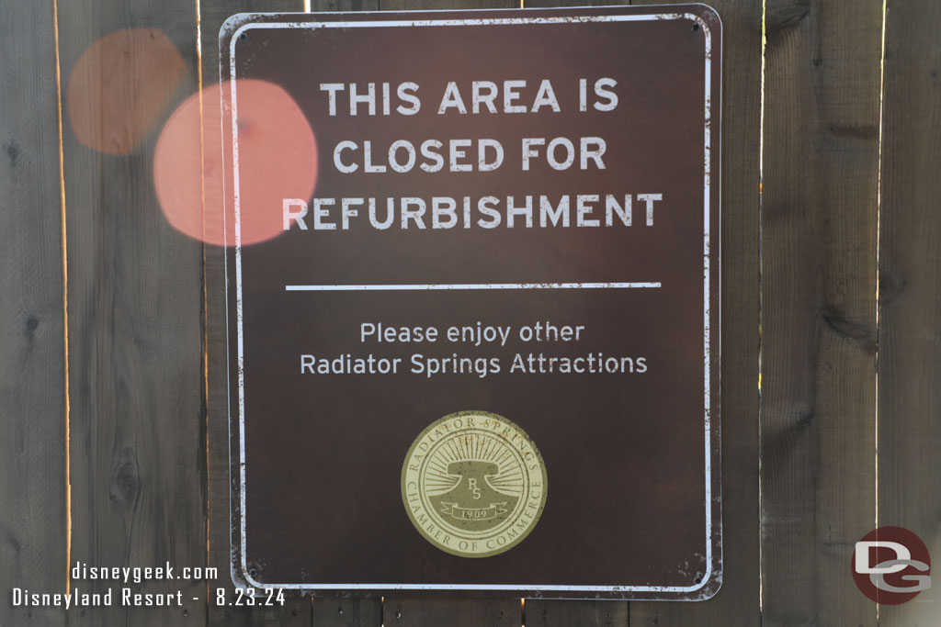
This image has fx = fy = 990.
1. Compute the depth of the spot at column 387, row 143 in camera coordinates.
102.7 centimetres
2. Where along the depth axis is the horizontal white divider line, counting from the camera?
102.7 centimetres
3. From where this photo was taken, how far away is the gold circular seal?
104.0 centimetres
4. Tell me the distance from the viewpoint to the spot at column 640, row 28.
100.8 centimetres
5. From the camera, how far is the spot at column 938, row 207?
101.3 centimetres
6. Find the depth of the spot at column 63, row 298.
105.9 centimetres
